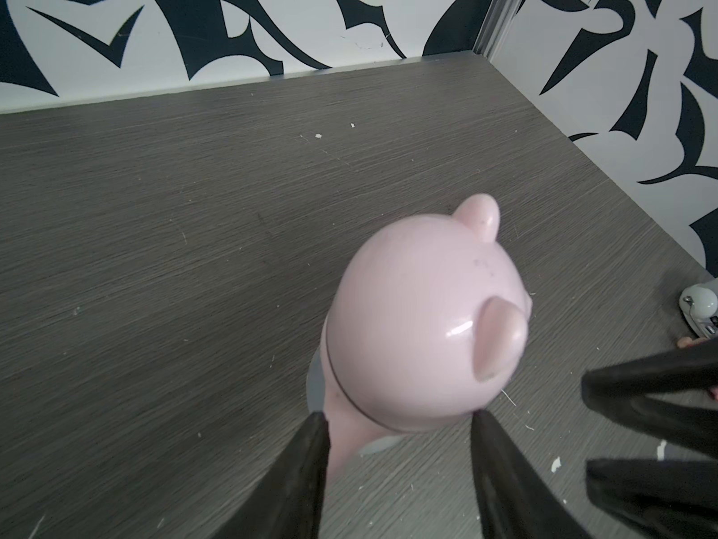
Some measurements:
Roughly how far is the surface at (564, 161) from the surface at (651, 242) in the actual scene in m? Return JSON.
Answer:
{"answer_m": 0.167}
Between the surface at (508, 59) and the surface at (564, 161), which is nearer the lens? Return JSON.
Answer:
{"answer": "surface at (564, 161)"}
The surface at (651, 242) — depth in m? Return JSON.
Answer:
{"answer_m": 0.386}
